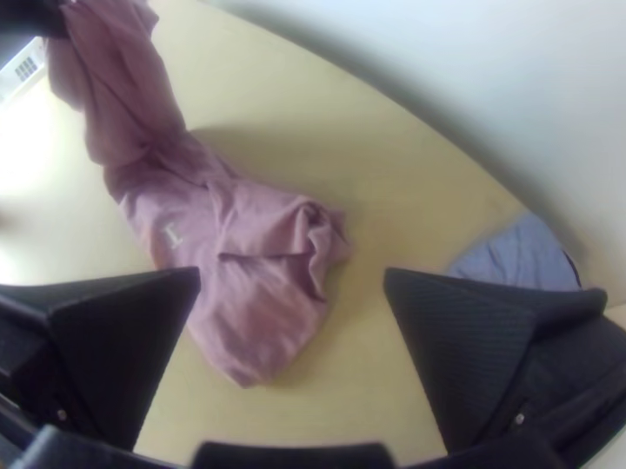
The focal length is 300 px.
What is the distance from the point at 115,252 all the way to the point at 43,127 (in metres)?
0.35

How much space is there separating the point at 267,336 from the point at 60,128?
0.50 m

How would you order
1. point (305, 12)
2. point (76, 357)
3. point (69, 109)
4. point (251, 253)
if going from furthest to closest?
point (305, 12)
point (69, 109)
point (251, 253)
point (76, 357)

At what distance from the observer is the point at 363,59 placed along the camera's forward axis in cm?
58.8

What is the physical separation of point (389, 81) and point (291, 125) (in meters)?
0.35

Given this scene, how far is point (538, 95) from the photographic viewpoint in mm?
362

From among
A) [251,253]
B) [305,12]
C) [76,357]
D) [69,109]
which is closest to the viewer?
[76,357]

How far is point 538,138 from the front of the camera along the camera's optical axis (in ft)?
1.39

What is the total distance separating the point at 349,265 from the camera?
1.072 ft

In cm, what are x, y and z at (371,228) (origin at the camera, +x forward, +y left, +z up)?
(34.1, -6.8, 0.6)

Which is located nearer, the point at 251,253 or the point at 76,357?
the point at 76,357

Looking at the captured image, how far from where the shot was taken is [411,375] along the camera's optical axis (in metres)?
0.29

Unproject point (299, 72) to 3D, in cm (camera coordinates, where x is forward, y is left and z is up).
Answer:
(41.9, 1.9, 25.3)

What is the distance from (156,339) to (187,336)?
9.72 inches

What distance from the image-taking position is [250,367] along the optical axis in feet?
0.91

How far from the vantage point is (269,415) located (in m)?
0.27

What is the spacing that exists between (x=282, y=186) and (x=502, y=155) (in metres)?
0.48

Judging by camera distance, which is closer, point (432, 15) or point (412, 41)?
point (432, 15)

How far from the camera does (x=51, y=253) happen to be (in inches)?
11.87

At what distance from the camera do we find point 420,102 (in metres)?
0.58

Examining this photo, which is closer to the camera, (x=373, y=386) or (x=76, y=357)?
(x=76, y=357)

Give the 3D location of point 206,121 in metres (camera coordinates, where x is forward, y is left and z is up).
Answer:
(0.380, 0.150, 0.158)

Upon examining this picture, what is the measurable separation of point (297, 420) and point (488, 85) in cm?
59.2
